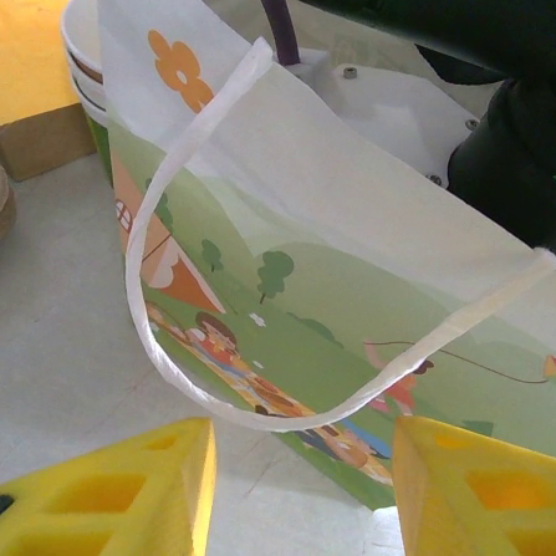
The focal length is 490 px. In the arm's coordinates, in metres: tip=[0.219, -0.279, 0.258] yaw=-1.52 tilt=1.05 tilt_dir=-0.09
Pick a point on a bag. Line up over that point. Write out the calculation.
Bag: at (310, 270)
Going straight down, the gripper lands at: (203, 534)
Error right in the picture ≈ 0.011 m
Error up in the picture ≈ 0.060 m
Picture right, in the arm's axes = (cos(yaw), sin(yaw)) = (cos(-1.52), sin(-1.52)) = (0.051, -0.999)
Picture up, in the arm's axes = (-sin(yaw), cos(yaw)) = (0.999, 0.051)
Move = error right × picture right + error up × picture up = 0.011 × (0.051, -0.999) + 0.060 × (0.999, 0.051) = (0.061, -0.008) m
New position = tip + move = (0.219, -0.279) + (0.061, -0.008) = (0.280, -0.287) m
Length of the move = √(0.061² + (-0.008)²) = 0.062 m
Lined up before moving (within 0.02 m)? 0.062 ≥ 0.02, so no
